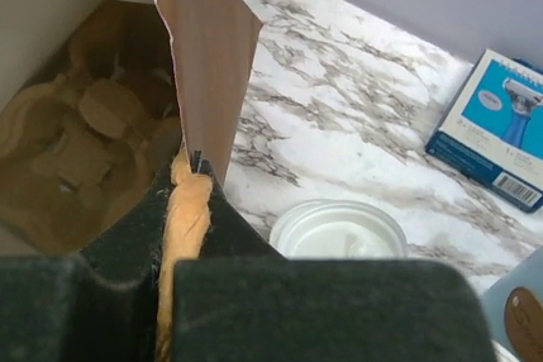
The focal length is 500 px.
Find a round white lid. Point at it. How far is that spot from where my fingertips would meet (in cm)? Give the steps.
Where the fingertips would meet: at (189, 174), depth ≈ 14.9 cm
Round white lid: at (323, 227), depth ≈ 38.8 cm
Ahead = object depth - fingertip depth = 38.8 - 14.9 = 23.9 cm
Right of the fingertips ≈ 9.5 cm
Down from the fingertips ≈ 7.3 cm
Total distance = √(ahead² + right² + down²) = √(23.9² + 9.5² + 7.3²) = 26.7 cm
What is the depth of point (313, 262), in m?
0.03
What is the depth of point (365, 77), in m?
0.58
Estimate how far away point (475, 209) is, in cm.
46.7
